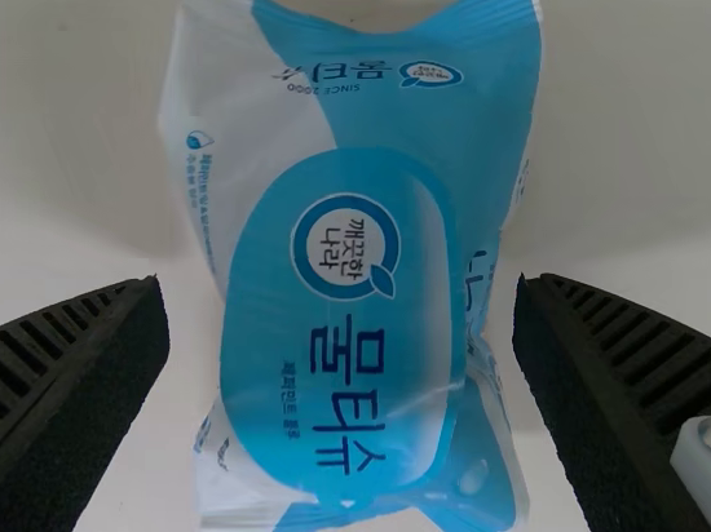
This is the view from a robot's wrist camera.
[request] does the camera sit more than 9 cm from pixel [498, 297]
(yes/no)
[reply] yes
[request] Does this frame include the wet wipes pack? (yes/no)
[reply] yes
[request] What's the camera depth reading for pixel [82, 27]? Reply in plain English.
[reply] Measured from the camera, pixel [82, 27] is 14.8 cm away.
